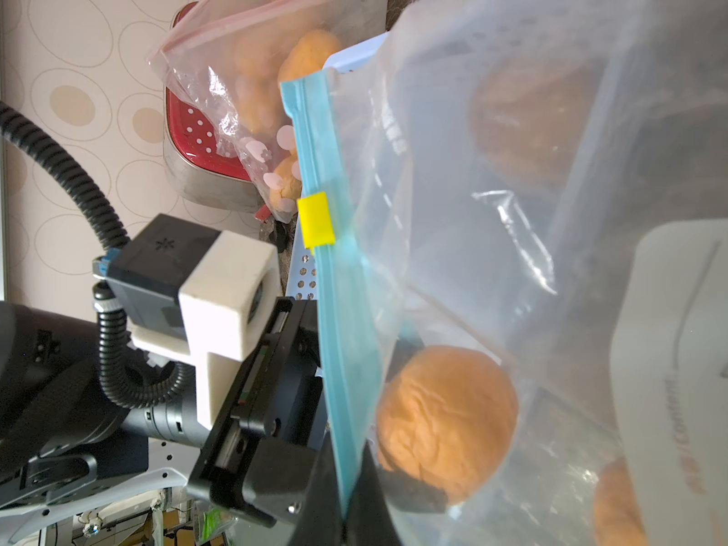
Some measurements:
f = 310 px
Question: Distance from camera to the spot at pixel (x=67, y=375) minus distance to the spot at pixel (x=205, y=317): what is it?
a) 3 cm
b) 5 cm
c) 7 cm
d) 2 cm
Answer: a)

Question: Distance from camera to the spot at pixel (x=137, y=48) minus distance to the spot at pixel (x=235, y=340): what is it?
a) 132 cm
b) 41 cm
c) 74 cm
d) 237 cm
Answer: b)

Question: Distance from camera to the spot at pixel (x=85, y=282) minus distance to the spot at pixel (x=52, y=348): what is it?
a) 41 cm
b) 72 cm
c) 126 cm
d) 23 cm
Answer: a)

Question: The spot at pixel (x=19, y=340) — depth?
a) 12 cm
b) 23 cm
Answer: a)

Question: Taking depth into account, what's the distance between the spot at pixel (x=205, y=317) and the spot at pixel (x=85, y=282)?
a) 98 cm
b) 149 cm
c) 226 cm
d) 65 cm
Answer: d)

